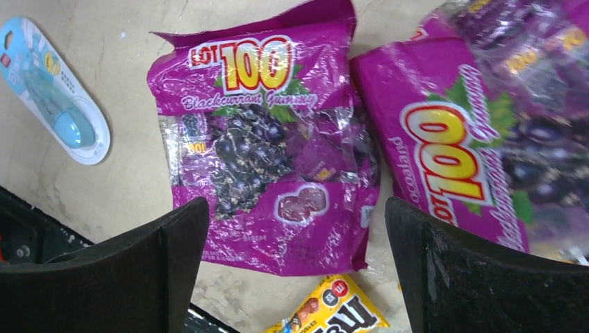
In mm, what are the coordinates of the yellow pack in a camera-aligned frame (x right, y down, z forward) whose origin is the gripper's fingertip point?

(31, 90, 77)

